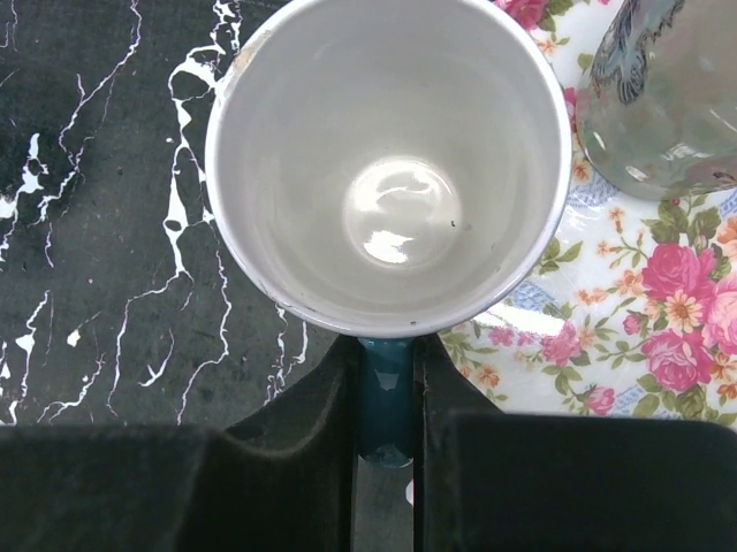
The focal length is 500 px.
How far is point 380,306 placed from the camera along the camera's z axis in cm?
12.8

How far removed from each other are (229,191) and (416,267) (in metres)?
0.059

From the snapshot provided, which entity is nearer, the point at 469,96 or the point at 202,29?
the point at 469,96

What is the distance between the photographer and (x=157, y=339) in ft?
0.741

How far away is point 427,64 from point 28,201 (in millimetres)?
197

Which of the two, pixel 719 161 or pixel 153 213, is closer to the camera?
pixel 719 161

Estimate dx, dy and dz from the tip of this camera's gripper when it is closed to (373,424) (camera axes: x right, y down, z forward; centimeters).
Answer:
(-0.5, 1.7, -2.9)

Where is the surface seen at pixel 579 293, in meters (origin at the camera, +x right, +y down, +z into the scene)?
(0.090, 0.008, 0.204)

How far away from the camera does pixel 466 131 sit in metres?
0.133

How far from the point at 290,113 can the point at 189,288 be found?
4.86 inches

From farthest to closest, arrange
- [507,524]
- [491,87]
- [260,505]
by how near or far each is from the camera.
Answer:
[491,87] → [260,505] → [507,524]

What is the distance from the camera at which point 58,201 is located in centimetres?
23.2

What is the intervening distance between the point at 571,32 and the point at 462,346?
0.144 m

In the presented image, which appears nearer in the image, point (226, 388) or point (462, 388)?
point (462, 388)

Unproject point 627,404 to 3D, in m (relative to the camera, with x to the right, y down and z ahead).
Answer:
(0.110, 0.054, 0.201)

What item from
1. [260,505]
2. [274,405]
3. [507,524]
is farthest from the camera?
[274,405]

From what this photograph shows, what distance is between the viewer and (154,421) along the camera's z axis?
0.225m

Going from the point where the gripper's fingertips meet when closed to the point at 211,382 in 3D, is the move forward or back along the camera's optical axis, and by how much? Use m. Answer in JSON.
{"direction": "forward", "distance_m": 0.074}

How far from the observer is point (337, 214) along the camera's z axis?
0.485 ft

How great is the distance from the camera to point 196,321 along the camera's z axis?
0.736 feet

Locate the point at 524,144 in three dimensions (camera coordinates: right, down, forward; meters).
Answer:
(0.038, -0.032, 0.117)

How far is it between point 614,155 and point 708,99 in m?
0.066

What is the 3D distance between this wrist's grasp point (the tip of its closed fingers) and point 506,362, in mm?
80

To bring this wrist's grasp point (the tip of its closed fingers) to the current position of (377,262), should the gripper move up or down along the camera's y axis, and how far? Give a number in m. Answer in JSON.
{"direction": "up", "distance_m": 0.023}

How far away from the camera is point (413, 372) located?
0.117m

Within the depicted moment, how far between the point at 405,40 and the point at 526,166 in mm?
42

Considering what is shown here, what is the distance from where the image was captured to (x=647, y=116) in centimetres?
14.5
